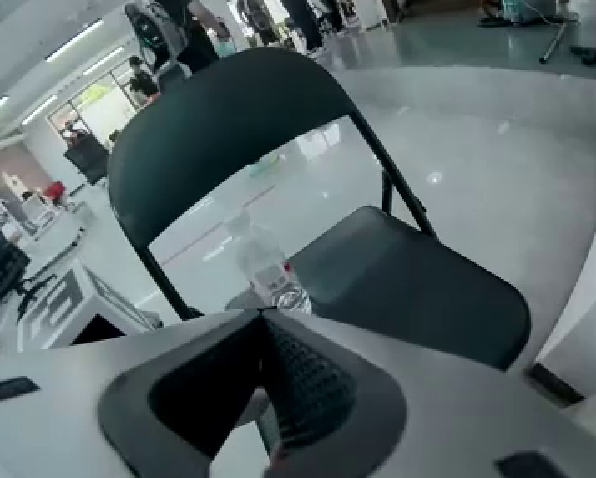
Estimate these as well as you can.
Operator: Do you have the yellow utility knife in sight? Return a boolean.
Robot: False
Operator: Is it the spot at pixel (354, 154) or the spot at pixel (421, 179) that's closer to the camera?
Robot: spot at pixel (421, 179)
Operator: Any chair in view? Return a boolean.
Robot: True
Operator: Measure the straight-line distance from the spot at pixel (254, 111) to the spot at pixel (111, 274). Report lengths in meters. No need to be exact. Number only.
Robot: 2.1
